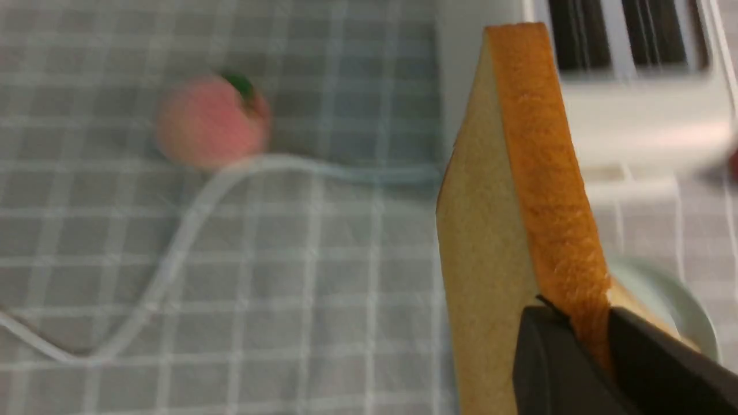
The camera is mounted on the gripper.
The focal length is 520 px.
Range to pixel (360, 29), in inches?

Around 18.1 inches

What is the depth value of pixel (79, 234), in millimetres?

Around 395 millimetres

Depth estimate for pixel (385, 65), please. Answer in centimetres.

Around 45.0 centimetres

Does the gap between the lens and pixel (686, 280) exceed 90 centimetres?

No

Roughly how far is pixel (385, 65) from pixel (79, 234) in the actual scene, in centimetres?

Around 27.8 centimetres

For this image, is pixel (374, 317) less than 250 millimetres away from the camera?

No

